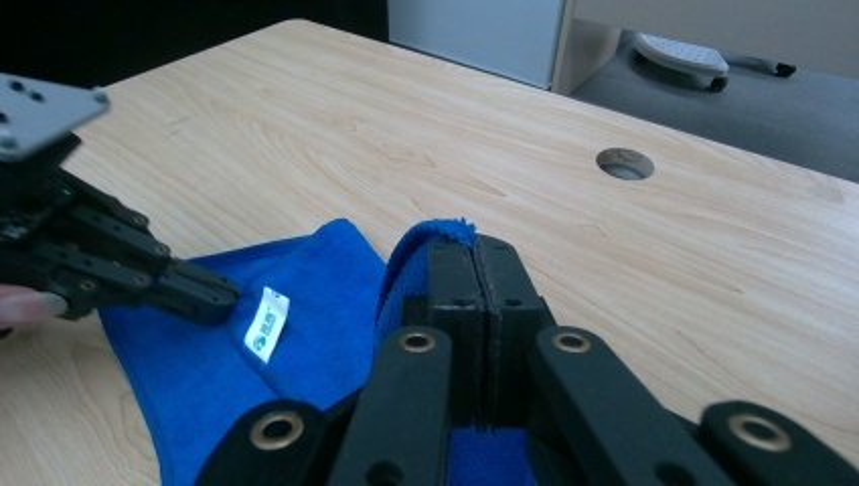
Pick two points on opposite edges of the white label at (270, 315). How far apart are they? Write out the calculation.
True span ≈ 3.8 cm
Edges: (255, 352), (279, 294)
Apparent span = √((279 - 255)² + (352 - 294)²) = 63 px
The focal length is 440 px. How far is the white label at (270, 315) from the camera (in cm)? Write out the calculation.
Distance = focal length × true span / apparent span = 440 × 3.8 / 63 = 26.5 cm
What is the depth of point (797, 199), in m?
0.353
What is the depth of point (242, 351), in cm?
25.5
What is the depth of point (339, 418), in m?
0.062
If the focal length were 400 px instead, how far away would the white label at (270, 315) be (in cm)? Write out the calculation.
Distance = focal length × true span / apparent span = 400 × 3.8 / 63 = 24.1 cm
